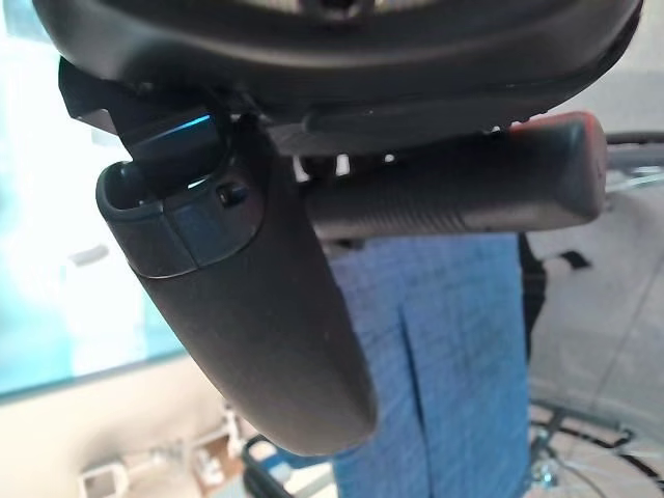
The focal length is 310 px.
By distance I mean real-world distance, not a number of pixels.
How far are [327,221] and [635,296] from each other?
828 mm

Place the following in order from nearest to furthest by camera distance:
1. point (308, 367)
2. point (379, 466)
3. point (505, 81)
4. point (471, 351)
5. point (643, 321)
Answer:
1. point (505, 81)
2. point (308, 367)
3. point (379, 466)
4. point (471, 351)
5. point (643, 321)

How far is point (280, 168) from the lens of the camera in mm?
65

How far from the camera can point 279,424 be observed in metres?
0.077

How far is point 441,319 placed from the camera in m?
0.304

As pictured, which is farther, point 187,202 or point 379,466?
point 379,466

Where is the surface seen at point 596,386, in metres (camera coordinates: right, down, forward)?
(0.608, 0.291, 0.713)

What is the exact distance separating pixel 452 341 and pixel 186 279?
0.307m

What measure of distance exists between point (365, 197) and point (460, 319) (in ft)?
0.857

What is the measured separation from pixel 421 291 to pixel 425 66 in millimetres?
253

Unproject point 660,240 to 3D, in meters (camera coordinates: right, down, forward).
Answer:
(0.648, -0.038, 0.607)

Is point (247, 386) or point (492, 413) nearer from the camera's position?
point (247, 386)

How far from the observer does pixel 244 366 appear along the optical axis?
0.069 metres

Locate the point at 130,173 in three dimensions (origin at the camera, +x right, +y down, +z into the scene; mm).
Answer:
(-36, -16, 57)

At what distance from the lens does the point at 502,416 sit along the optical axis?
1.270 ft

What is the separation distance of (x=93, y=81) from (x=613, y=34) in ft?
0.262

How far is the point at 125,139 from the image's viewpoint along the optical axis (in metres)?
0.052

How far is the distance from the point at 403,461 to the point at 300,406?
0.759ft

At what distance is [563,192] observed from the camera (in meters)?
0.075

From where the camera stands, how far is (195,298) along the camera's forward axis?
0.197 ft

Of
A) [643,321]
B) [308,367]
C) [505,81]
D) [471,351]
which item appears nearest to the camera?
[505,81]

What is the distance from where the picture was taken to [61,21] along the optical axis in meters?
0.040
